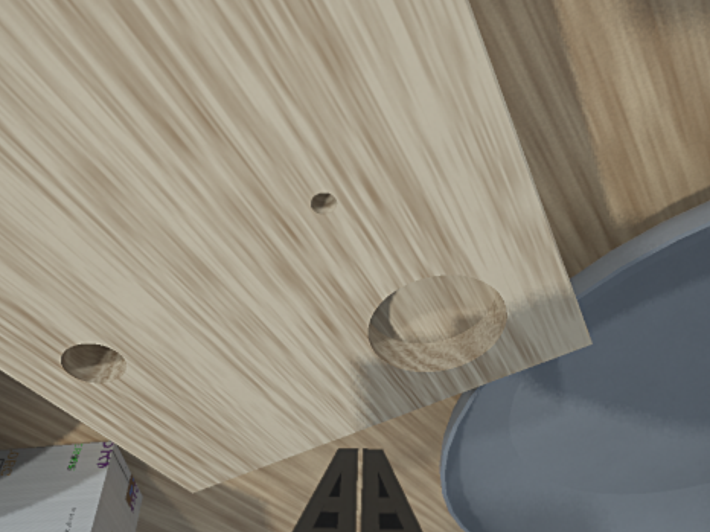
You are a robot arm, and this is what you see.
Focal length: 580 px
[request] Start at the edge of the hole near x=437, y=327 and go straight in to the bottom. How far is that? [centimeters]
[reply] approx. 0.8 cm
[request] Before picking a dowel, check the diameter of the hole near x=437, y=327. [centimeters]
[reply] approx. 2.9 cm
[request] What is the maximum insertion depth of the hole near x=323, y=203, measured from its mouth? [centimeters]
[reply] approx. 0.6 cm
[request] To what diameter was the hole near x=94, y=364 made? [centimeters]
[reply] approx. 1.2 cm
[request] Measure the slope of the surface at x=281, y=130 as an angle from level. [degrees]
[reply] approx. 0 deg
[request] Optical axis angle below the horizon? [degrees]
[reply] approx. 49 deg
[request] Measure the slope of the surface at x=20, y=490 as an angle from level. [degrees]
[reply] approx. 90 deg
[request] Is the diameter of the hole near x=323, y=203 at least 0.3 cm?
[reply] yes
